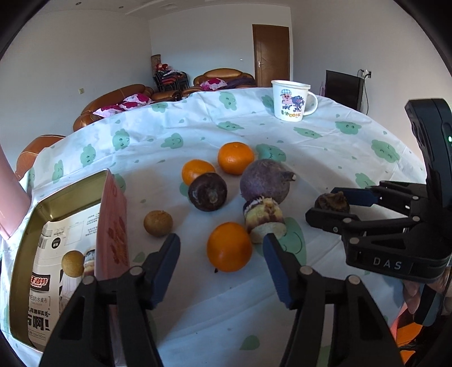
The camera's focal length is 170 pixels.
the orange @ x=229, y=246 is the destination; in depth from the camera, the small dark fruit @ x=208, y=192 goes closer
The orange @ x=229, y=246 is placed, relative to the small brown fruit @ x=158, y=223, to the right in this shot.
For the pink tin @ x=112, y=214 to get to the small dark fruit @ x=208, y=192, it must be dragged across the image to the right.
